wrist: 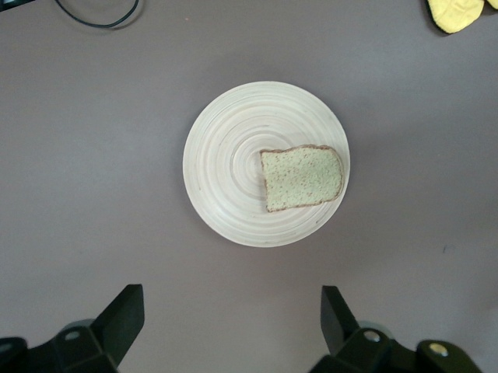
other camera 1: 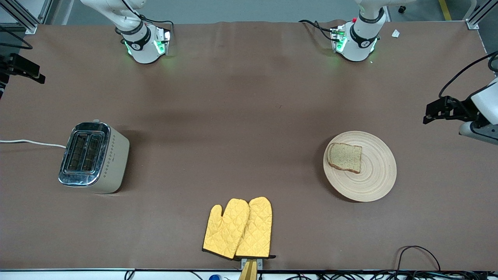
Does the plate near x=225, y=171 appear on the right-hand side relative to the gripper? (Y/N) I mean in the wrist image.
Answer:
N
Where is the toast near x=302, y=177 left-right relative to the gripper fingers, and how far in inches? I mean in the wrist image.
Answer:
My estimate is 4.1 inches to the right.
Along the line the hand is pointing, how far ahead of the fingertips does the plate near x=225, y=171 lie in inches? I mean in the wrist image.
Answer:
16.4 inches along the approach axis.
